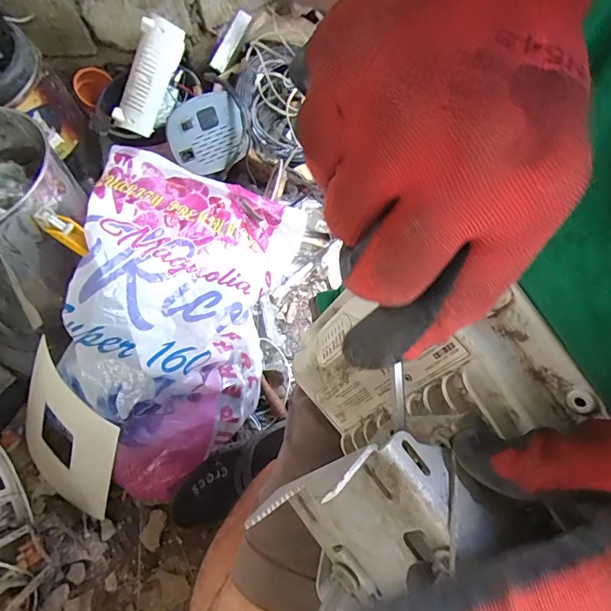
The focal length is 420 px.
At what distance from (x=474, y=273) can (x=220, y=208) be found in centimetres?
67.8

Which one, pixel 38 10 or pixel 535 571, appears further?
pixel 38 10

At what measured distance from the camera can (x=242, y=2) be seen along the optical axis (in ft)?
3.29

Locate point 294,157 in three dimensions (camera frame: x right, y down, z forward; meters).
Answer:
(-0.026, -0.337, 0.947)

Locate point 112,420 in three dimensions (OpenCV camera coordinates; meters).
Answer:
(-0.283, 0.169, 0.610)

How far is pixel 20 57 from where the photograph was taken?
734 millimetres

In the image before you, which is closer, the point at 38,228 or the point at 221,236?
the point at 38,228

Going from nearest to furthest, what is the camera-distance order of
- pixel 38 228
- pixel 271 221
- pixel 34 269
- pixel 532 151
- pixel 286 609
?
1. pixel 532 151
2. pixel 286 609
3. pixel 38 228
4. pixel 34 269
5. pixel 271 221

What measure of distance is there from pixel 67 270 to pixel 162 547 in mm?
500

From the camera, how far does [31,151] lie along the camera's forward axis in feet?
2.47

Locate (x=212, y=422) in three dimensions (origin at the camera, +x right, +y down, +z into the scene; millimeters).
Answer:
(-154, 194, 687)

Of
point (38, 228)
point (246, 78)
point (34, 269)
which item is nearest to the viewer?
point (38, 228)

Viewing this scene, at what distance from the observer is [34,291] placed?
685 millimetres

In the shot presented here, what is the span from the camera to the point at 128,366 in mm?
591

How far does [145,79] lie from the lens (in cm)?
80.0

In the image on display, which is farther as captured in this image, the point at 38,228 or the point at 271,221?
the point at 271,221

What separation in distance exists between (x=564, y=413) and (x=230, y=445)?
24.41 inches

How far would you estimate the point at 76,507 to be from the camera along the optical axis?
2.412ft

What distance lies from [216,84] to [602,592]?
1.03m

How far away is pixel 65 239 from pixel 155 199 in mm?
162

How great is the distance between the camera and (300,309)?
928 millimetres

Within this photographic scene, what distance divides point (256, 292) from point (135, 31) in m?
0.70

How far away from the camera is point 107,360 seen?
1.931 feet
